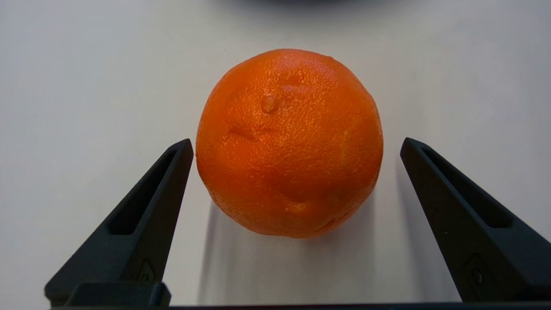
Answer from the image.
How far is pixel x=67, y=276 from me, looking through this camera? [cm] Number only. 6.2
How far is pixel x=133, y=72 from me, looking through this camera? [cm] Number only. 19.2
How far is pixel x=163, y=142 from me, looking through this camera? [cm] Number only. 17.2
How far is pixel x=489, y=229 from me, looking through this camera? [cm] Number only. 7.3
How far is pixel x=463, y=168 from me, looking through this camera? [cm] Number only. 14.4
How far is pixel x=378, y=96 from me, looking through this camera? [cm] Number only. 16.2
